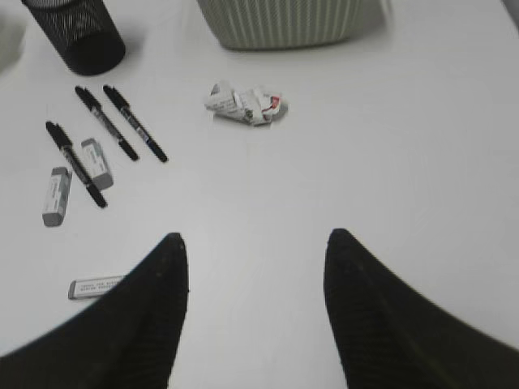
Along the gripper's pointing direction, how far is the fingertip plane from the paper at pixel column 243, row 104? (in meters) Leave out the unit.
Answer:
0.306
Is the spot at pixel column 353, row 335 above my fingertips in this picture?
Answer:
no
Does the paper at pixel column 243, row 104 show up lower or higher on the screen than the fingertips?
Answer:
higher
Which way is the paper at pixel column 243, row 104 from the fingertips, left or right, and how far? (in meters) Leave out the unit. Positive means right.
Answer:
-0.008
